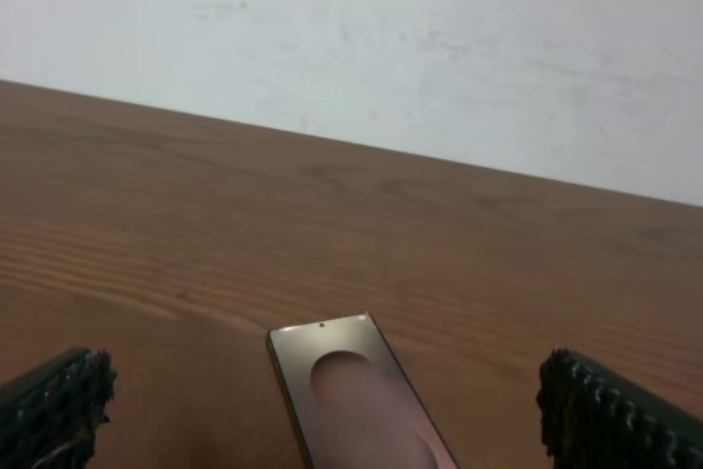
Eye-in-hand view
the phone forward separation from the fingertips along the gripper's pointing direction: 4.8 inches
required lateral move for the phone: right
